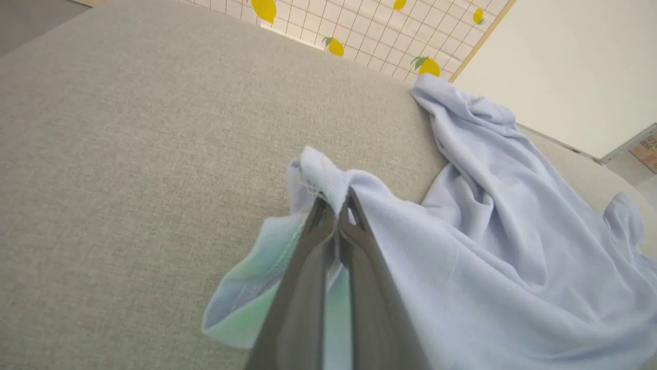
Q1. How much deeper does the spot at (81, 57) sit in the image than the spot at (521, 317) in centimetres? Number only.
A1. 5.3

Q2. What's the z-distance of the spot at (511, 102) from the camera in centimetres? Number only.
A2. 114.1

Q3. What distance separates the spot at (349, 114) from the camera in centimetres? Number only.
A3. 28.3

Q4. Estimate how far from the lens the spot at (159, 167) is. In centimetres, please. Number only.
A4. 18.1

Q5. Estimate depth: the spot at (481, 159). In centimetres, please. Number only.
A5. 28.4

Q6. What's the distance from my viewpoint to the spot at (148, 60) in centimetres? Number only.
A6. 24.3

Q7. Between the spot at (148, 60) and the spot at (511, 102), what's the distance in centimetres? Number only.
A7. 138.8

